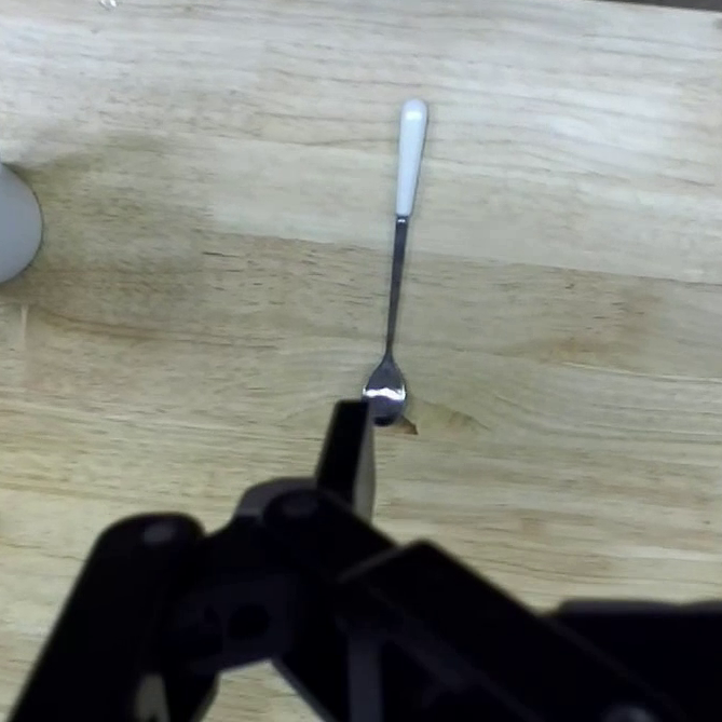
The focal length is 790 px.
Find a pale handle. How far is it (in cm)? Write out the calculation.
Pixel: (417, 110)
Edge pixels: (405, 216), (416, 99)
Apparent span = sqrt((416 - 405)^2 + (216 - 99)^2) = 118 px
Actual span ≈ 6.1 cm
Depth = focal length * actual span / apparent span = 790 * 6.1 / 118 = 40.8 cm
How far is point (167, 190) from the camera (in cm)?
42.8
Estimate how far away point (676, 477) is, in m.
0.448
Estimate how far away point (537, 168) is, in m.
0.421
